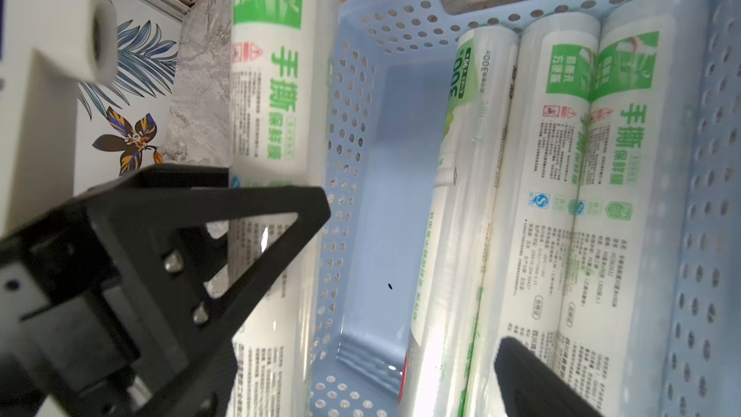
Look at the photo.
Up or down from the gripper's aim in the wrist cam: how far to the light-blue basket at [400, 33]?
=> up by 91 millimetres
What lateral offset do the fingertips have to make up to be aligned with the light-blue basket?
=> right by 27 millimetres
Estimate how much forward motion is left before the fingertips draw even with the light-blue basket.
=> 242 millimetres
